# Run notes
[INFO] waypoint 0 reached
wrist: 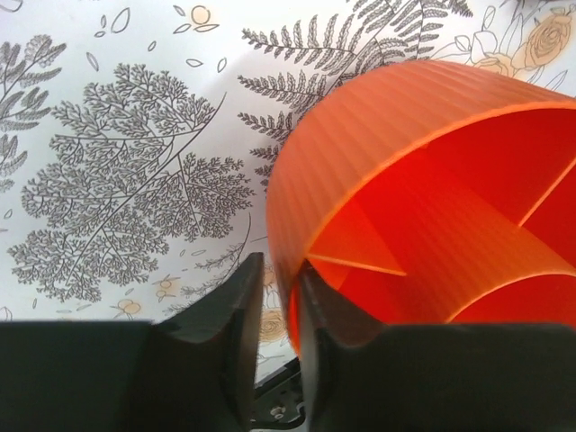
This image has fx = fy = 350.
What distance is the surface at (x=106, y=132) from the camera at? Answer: 16.6 cm.
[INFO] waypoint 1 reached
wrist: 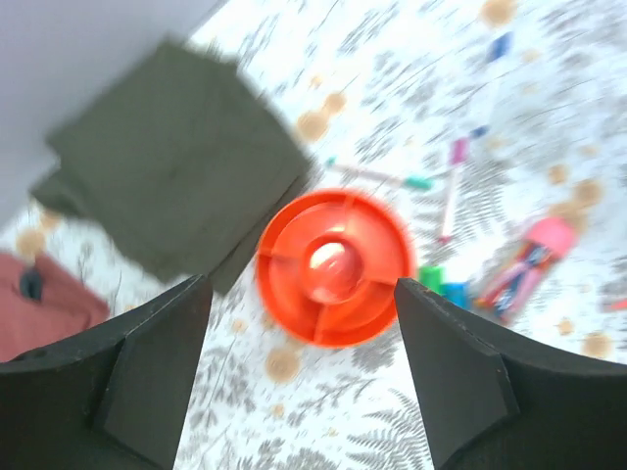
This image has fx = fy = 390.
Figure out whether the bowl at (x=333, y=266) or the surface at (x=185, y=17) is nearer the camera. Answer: The bowl at (x=333, y=266).
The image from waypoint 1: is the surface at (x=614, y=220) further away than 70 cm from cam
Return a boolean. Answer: False
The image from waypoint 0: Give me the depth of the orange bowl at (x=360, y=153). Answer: 11.7 cm.
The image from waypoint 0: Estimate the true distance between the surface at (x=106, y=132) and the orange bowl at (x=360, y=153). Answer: 12.1 cm.
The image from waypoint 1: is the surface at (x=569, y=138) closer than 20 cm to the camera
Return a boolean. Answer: False
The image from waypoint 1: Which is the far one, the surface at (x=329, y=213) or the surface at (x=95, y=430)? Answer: The surface at (x=329, y=213).
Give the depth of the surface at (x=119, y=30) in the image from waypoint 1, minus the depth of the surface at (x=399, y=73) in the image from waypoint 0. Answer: 28.1 cm.
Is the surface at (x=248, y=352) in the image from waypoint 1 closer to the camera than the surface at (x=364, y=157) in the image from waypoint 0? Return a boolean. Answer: False
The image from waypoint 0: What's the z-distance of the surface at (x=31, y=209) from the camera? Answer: 17.9 cm.
